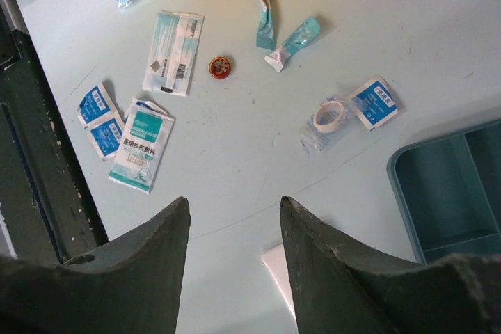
lateral correction for the dark teal plastic tray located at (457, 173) - Right 239 millimetres.
fingertip-to-small tape roll lateral offset - Right 109 millimetres.
lens-to-dark teal plastic tray distance - 318 millimetres.
the small tape roll forward separation from the gripper tips along the gripper's pointing direction - 185 millimetres.
